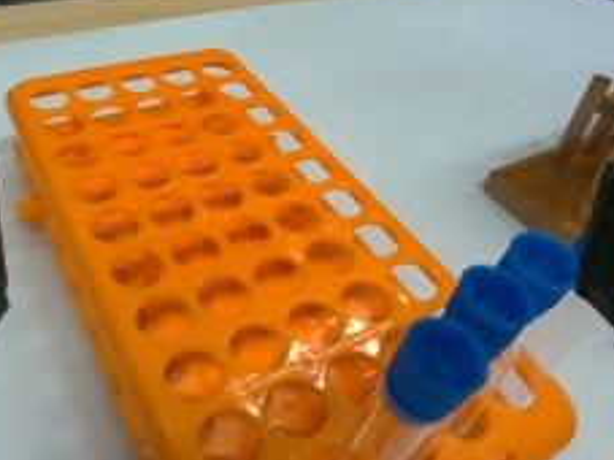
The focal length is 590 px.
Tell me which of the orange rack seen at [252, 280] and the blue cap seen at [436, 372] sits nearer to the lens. blue cap
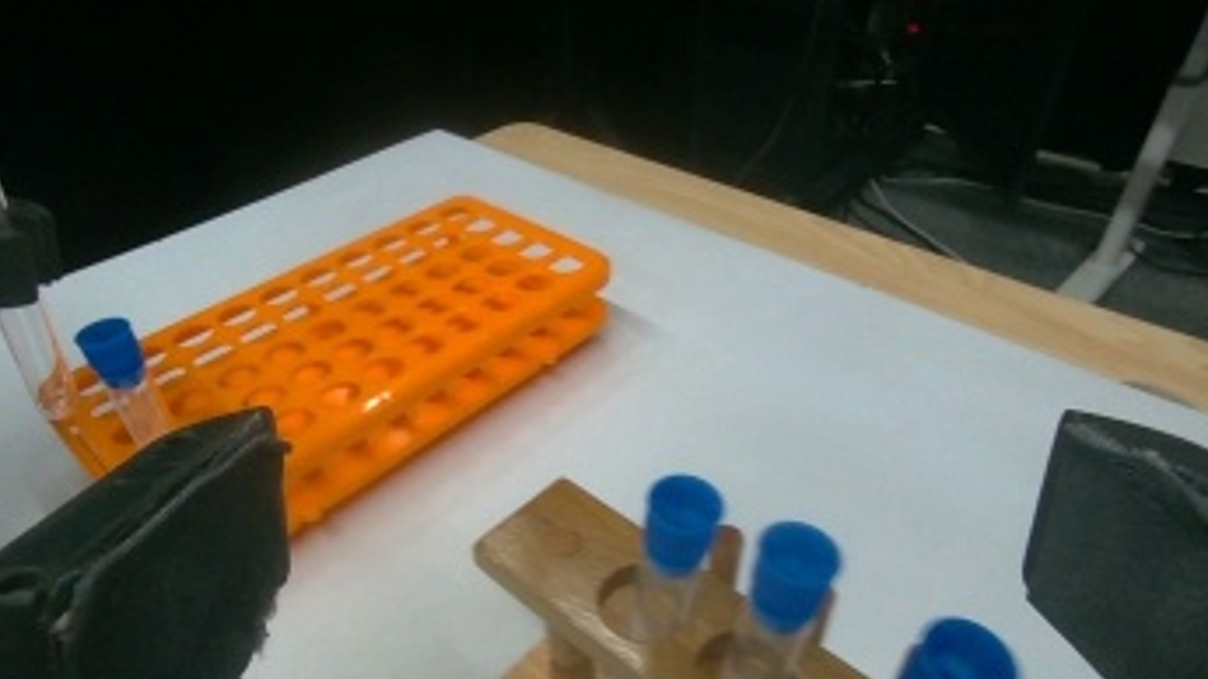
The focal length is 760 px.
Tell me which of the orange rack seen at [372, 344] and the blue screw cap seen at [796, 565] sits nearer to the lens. blue screw cap
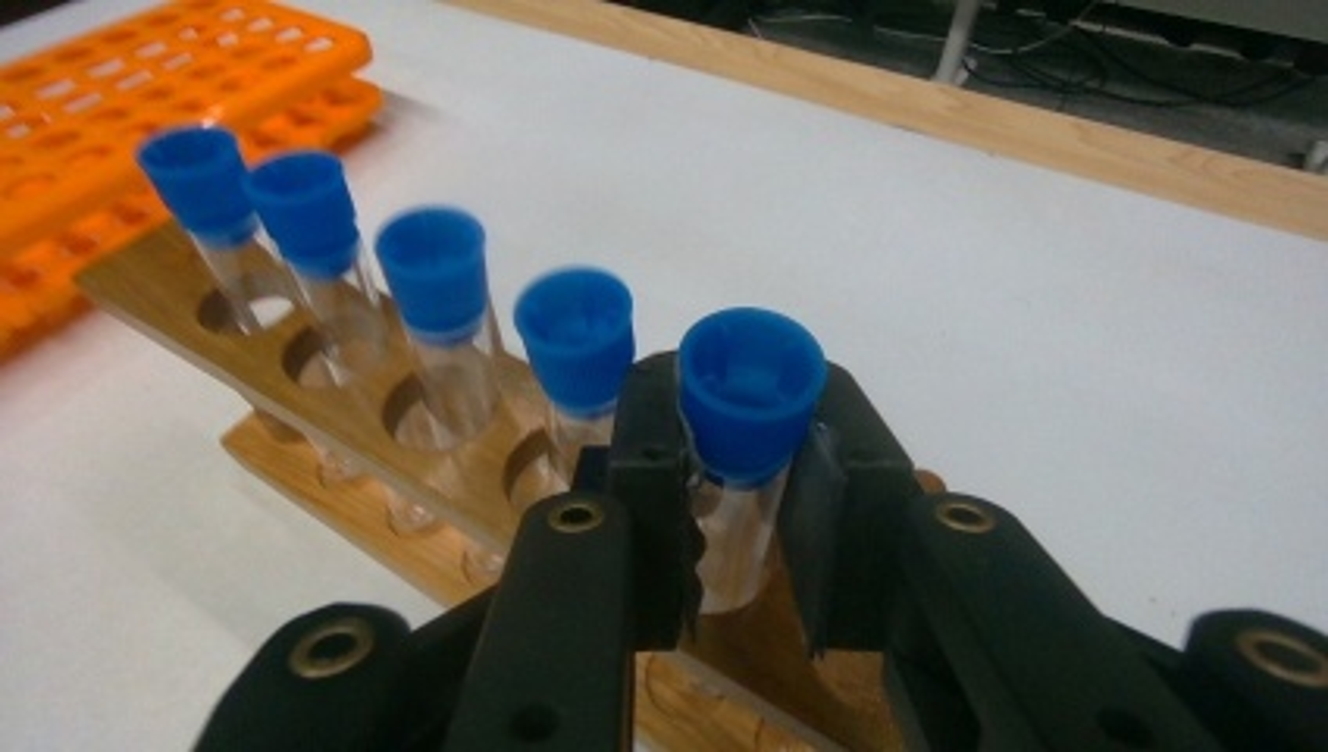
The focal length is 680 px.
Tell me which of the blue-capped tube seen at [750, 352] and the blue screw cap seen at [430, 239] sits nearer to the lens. blue-capped tube
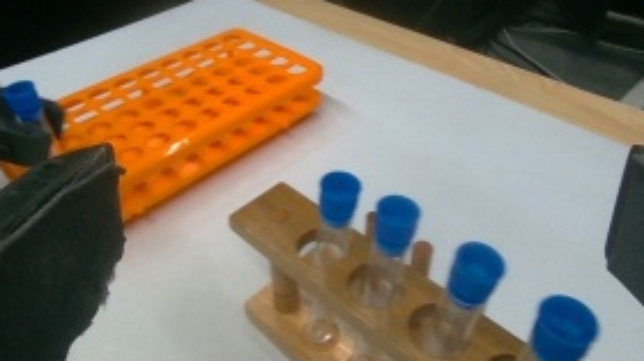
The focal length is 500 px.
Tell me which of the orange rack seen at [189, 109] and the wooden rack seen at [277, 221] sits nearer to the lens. wooden rack
